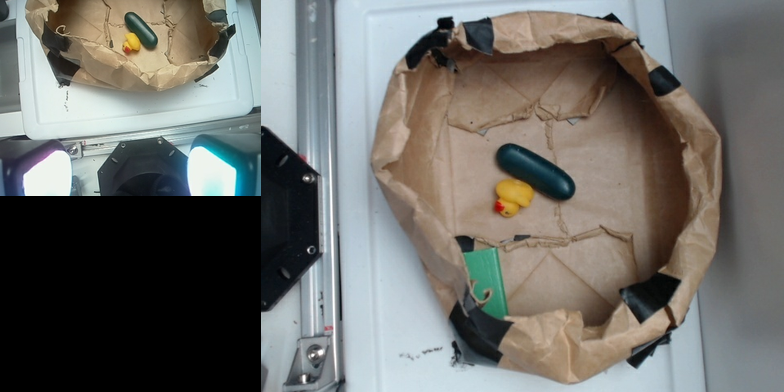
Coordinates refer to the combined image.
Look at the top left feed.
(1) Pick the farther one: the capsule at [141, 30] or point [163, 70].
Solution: the capsule at [141, 30]
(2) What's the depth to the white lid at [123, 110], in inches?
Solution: 11.1 inches
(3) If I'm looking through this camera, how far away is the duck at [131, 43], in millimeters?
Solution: 268 millimeters
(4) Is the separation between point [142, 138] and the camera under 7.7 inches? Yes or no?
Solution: no
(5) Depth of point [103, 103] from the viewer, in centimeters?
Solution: 28.2 centimeters
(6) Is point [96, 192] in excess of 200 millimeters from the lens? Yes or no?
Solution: yes
